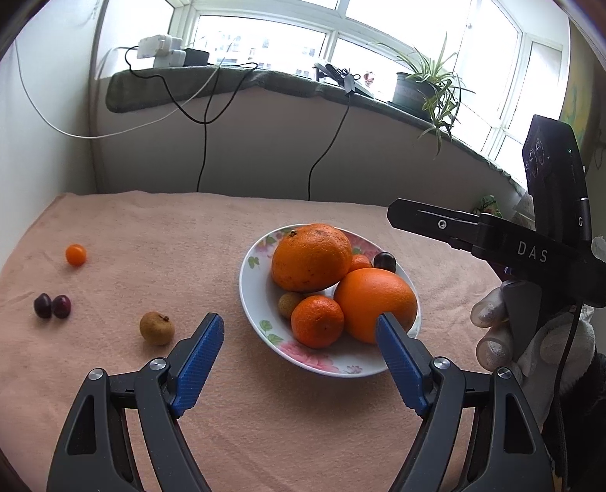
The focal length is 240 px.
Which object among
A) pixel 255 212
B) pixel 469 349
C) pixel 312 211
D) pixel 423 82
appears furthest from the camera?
pixel 423 82

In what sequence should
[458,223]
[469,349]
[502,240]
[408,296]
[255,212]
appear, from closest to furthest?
[502,240]
[458,223]
[408,296]
[469,349]
[255,212]

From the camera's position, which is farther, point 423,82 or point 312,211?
point 423,82

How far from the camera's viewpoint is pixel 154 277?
20.4cm

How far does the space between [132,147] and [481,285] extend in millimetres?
716

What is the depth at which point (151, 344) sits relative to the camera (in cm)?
15.3

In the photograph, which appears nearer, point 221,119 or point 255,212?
point 255,212

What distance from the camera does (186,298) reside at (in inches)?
7.80

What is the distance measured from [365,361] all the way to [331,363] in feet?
0.10

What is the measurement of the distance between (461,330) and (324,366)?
0.674ft

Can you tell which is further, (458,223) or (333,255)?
(333,255)

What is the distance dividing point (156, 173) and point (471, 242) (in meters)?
0.52

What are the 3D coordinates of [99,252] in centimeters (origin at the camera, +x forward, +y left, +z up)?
(19.9, 23.5, -0.6)

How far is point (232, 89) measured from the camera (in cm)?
34.8

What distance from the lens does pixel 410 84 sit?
1.524 ft

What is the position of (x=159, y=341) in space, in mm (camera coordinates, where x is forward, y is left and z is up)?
(150, 112, -74)

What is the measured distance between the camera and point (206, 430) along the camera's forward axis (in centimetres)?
11.7

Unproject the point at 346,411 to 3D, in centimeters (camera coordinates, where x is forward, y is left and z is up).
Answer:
(15.1, -3.5, -12.9)

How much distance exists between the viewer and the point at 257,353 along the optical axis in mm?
178

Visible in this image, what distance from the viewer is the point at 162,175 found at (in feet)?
1.36

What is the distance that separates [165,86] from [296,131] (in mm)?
276

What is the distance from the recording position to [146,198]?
291 mm

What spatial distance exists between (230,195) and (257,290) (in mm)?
338
